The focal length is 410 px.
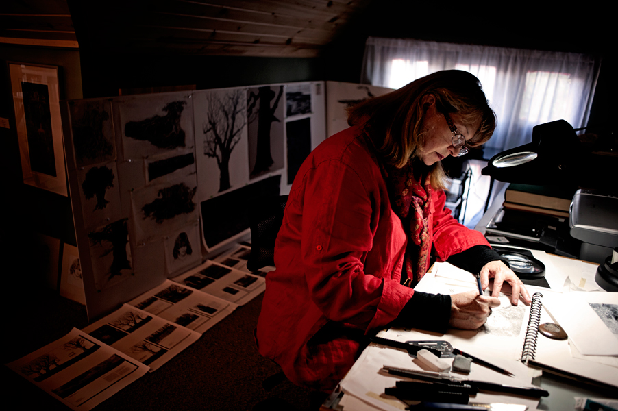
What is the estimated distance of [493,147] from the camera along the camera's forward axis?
3600mm

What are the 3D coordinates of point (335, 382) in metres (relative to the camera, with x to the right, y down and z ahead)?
(0.07, 0.50, 1.15)

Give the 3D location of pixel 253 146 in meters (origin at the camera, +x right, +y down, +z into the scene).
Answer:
(-0.44, -0.47, 3.27)

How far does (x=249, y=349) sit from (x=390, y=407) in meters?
1.55

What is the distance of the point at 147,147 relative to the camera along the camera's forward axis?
2.43 meters

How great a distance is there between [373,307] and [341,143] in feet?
1.45

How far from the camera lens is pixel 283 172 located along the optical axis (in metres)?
3.70

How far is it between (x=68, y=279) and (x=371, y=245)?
7.34 feet

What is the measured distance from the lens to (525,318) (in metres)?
1.20

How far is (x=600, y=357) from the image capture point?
1025 mm

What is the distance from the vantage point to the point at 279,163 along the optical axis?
3.61m

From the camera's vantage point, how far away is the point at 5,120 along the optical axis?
2537mm

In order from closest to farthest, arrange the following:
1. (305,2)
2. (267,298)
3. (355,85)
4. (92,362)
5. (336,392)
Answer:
1. (336,392)
2. (267,298)
3. (92,362)
4. (305,2)
5. (355,85)

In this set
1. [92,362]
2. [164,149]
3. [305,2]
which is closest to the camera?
[92,362]

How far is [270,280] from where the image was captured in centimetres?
125

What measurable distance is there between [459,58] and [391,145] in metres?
2.79

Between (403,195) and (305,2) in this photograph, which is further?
(305,2)

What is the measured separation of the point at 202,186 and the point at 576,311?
231cm

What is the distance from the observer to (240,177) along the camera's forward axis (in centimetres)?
321

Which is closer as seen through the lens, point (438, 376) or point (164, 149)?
point (438, 376)

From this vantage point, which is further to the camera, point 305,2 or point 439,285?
point 305,2

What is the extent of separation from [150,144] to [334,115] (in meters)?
2.09

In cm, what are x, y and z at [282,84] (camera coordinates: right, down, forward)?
(-22, -102, 345)
